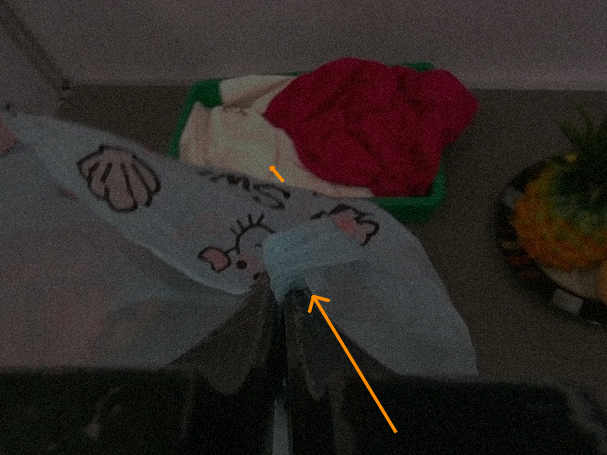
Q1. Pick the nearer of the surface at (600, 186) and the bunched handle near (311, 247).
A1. The bunched handle near (311, 247)

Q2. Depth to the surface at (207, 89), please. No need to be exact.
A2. 28 inches

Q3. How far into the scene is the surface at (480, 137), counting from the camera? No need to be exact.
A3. 25 inches

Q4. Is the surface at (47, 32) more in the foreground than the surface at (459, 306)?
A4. No

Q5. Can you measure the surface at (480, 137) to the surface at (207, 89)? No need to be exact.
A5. 16 inches

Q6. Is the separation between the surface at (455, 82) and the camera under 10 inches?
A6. No

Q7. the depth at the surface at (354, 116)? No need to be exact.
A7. 24 inches

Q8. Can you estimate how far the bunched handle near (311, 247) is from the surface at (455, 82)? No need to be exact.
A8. 20 inches

